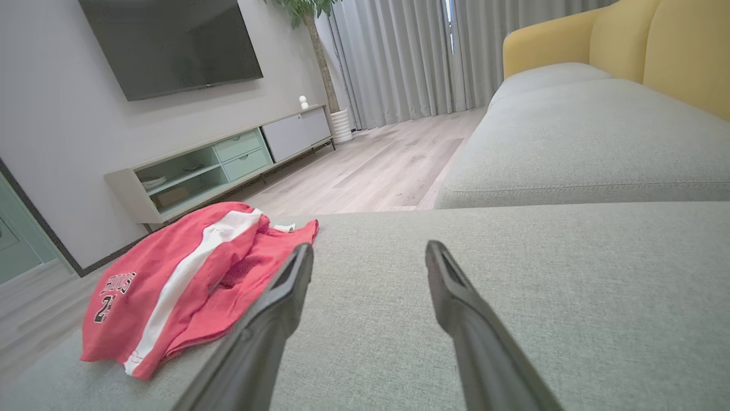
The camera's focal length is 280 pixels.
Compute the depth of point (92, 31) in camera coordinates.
Close to 1.56 m.
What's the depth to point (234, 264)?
0.35 m from the camera.
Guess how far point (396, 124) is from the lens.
Roughly 3.67 m.
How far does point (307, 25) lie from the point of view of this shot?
It's roughly 2.92 m from the lens.
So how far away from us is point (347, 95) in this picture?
It's roughly 3.82 m from the lens.
